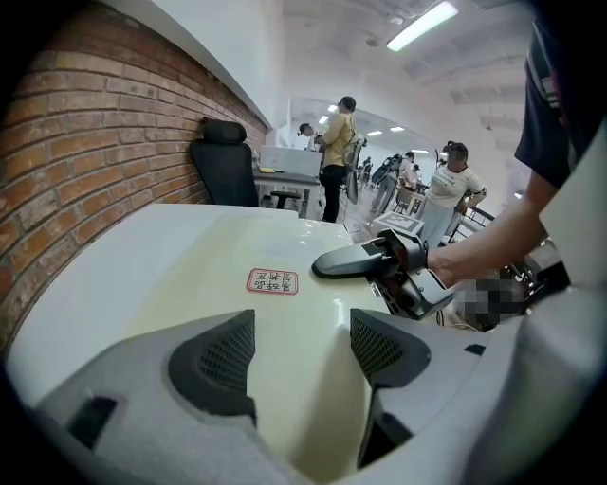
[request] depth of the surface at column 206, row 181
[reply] Roughly 0.666 metres.
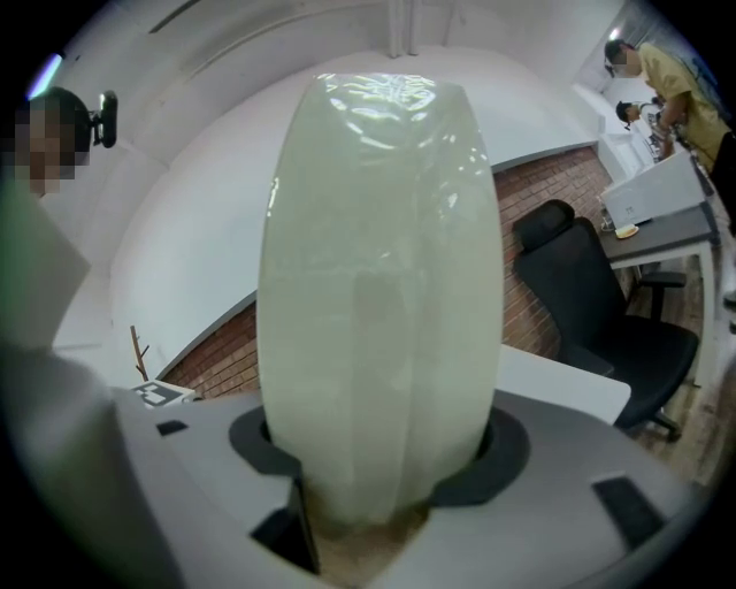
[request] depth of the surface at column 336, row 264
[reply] Roughly 0.049 metres.
